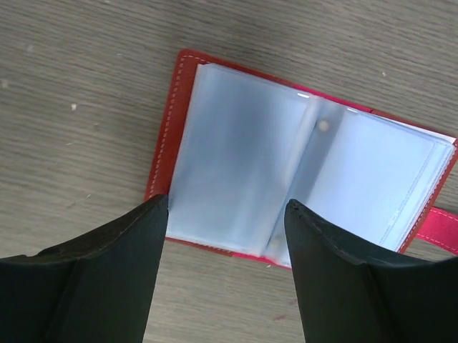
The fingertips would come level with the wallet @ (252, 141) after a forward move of one inch.
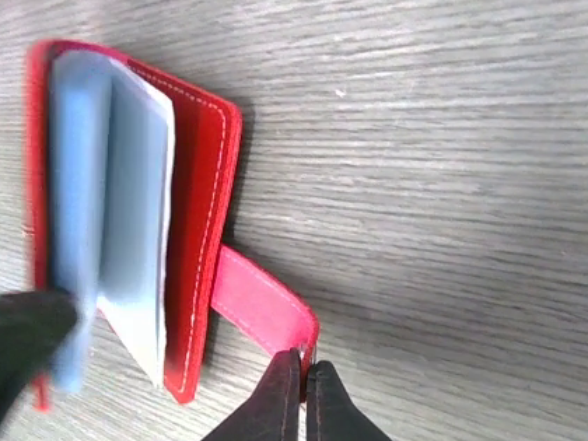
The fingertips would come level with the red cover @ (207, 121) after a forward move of two inches.
